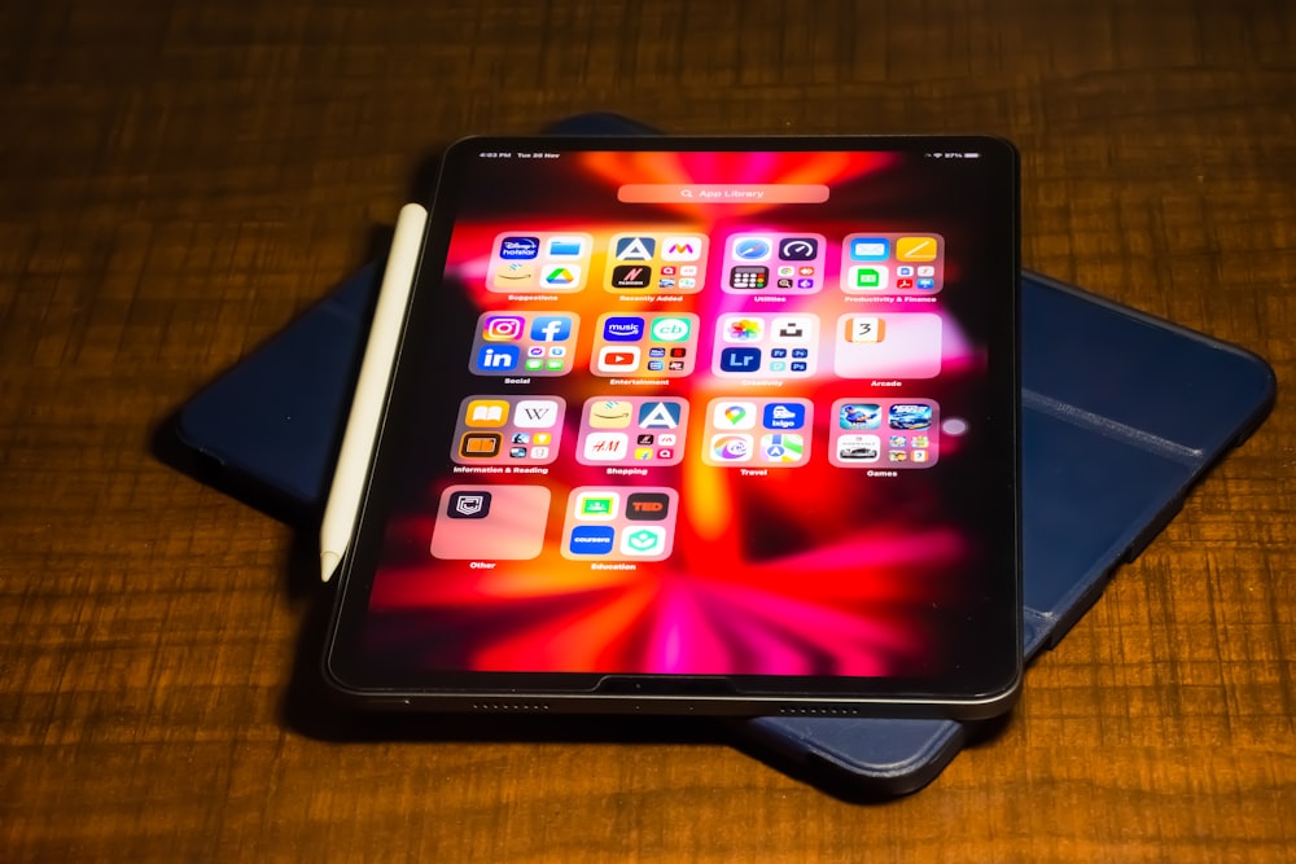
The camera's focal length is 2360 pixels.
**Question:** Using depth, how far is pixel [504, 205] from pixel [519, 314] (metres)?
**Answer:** approximately 0.043 metres

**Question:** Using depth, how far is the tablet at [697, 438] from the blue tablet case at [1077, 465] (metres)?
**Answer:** approximately 0.104 metres

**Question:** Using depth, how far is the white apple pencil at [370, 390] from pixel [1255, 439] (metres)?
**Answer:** approximately 0.253 metres

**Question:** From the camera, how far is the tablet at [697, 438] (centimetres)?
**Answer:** approximately 64.8 centimetres

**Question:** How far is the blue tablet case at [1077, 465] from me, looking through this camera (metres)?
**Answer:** approximately 0.646 metres

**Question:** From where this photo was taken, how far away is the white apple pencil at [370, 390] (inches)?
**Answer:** approximately 26.4 inches

